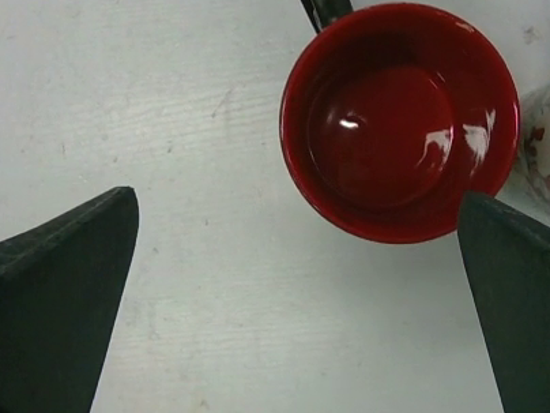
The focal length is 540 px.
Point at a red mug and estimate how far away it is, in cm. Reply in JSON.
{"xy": [399, 108], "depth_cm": 32.6}
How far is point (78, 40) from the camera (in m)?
0.349
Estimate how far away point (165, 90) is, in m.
0.345
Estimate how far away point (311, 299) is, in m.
0.336
